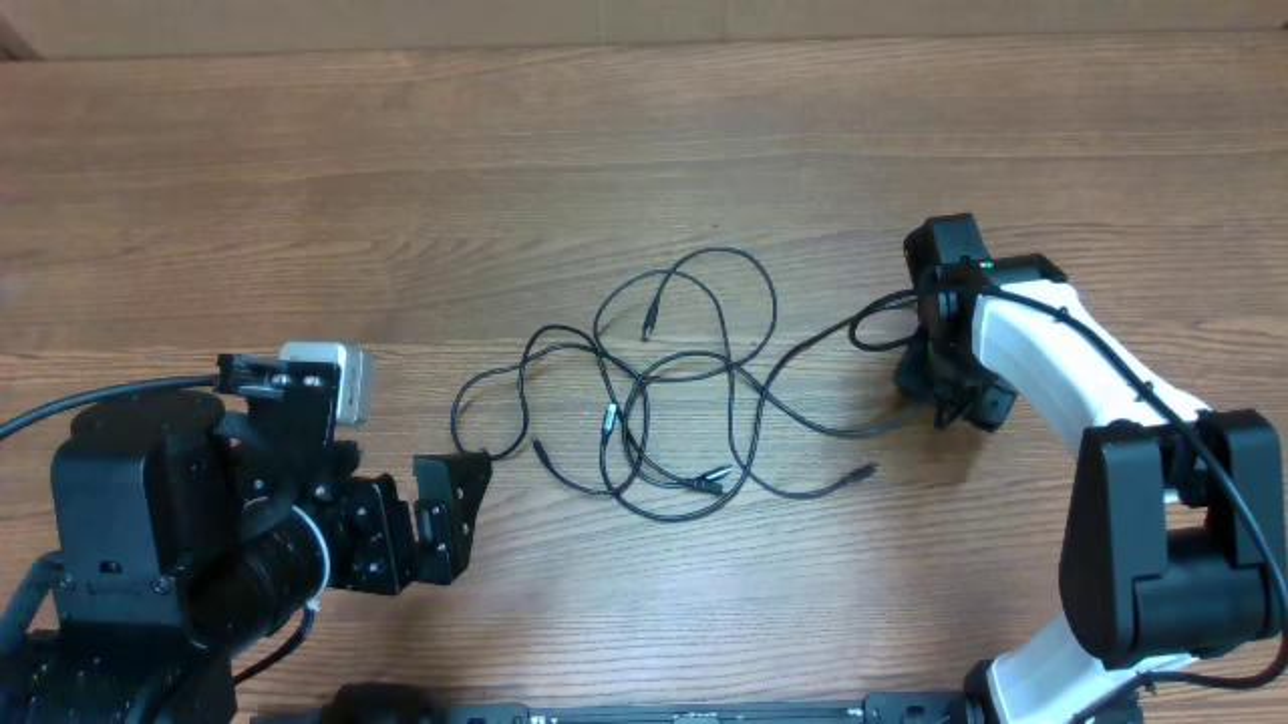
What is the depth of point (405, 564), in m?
0.472
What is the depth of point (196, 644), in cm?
36.2
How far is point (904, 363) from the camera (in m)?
0.835
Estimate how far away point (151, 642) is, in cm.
36.2
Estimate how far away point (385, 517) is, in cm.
45.7
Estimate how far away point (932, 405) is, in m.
0.825
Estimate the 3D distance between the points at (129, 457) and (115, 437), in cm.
1.7
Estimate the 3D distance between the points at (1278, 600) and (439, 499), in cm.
42.7
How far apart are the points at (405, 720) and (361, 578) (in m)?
0.246
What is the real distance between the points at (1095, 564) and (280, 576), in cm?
40.5
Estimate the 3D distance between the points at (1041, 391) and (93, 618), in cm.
51.2
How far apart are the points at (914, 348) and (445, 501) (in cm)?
51.1
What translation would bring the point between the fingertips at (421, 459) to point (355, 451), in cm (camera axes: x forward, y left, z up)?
1.5, 4.6, 0.3
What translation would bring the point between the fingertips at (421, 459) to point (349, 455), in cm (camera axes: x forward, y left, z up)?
1.0, 4.8, 0.1
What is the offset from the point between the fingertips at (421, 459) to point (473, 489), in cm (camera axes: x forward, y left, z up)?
-3.8, -3.9, -1.3
